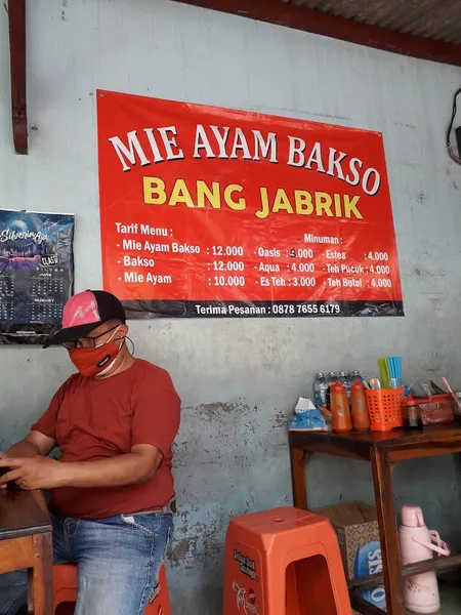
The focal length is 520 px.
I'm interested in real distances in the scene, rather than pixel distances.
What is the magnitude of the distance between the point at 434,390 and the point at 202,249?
1.46 m

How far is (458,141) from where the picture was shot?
3.30m

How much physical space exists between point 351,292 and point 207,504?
1.34 m

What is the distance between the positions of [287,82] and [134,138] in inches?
39.6

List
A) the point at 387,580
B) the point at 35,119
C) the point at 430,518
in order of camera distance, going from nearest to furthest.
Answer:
the point at 387,580
the point at 35,119
the point at 430,518

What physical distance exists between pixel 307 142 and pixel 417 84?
39.3 inches

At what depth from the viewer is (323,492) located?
265cm

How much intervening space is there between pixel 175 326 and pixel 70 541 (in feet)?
3.54

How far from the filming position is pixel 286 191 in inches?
109

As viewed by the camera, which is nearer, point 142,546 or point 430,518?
point 142,546

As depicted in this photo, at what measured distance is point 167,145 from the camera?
2.55 m

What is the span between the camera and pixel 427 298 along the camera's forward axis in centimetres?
306

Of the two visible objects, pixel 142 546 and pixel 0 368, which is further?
pixel 0 368

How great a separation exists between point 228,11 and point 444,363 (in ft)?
7.68

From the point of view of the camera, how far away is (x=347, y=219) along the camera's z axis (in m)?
2.90

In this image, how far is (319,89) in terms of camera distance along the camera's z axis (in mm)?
3000

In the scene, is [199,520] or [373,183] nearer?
[199,520]

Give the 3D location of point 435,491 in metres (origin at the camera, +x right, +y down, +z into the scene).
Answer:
(1.17, 1.04, 2.92)

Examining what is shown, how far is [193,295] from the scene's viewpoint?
249cm

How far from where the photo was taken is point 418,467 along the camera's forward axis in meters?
2.91

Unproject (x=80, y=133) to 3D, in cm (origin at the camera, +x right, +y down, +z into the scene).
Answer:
(-71, -82, 243)

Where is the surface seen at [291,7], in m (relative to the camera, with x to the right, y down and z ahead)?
(0.35, -1.71, 2.95)

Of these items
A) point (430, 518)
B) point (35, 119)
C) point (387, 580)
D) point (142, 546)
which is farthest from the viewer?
point (430, 518)
